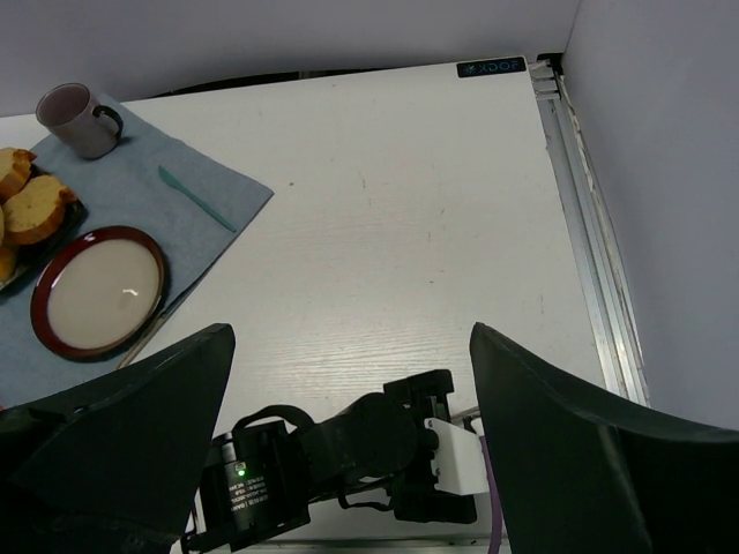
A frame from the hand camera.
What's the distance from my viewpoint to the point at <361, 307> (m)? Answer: Approximately 0.602 meters.
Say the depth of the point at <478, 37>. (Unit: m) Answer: 0.723 meters or so.
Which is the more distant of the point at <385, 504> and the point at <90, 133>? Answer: The point at <90, 133> is the farther one.
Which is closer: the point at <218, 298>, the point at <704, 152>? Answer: The nearer one is the point at <704, 152>.
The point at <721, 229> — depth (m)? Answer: Roughly 0.429 meters from the viewpoint.
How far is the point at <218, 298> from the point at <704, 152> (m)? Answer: I'd say 0.595 meters.
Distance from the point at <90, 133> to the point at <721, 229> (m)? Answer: Close to 0.855 meters.
